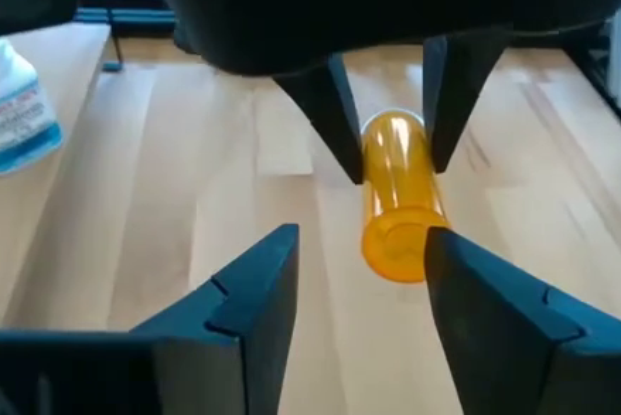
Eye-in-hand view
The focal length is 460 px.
1. What's the horizontal offset of the blue label at (0, 118) from the tool tip in this view in cm? Roughly is fine. Format: JSON Use signs: + is right.
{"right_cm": -20}
2. The blue label at (0, 118) — how far ahead of the fingertips along the approach axis in cm? Roughly is fine. Format: JSON
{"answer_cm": 17}
